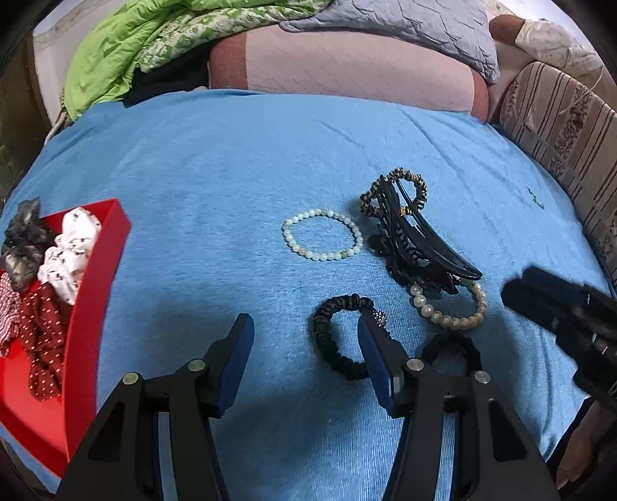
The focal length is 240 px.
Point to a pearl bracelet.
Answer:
(451, 308)

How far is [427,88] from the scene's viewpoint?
43.2 cm

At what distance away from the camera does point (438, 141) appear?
329mm

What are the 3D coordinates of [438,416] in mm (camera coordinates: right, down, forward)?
(38, 45, 48)

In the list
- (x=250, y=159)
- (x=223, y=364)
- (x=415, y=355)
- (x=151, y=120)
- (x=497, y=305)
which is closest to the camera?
(x=223, y=364)

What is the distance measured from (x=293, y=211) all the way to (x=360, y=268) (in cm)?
7.7

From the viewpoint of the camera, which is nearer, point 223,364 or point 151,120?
point 223,364

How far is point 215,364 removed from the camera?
77mm

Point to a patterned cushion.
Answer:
(566,127)

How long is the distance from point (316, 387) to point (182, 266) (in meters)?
0.13

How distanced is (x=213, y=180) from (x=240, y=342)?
18.5 centimetres

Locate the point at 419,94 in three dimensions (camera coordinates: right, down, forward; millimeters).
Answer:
(290, -416, 448)

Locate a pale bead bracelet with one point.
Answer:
(322,234)

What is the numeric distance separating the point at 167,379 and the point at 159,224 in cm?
16.3

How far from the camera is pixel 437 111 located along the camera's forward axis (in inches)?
17.87

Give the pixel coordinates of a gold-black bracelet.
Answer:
(408,185)

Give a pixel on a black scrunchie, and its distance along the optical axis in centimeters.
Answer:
(339, 339), 14.2 centimeters

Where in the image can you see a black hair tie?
(451,347)

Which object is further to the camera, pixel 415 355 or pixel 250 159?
pixel 250 159

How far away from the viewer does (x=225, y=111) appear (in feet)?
1.12

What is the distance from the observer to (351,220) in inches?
8.05

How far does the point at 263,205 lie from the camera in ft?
0.68

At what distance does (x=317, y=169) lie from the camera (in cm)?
24.4
